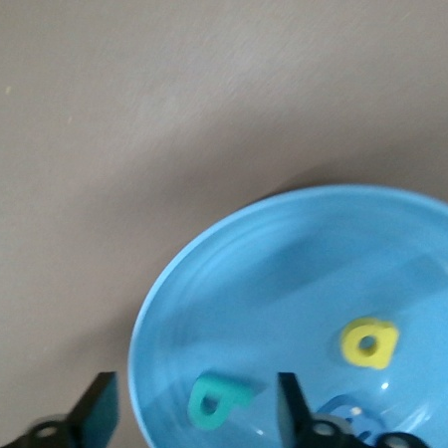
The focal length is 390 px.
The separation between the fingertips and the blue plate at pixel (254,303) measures 5 centimeters.
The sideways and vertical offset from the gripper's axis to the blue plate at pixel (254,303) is 3 centimeters to the right and 3 centimeters up.
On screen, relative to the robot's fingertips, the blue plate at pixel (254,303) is higher.
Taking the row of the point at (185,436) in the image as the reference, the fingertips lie above it.
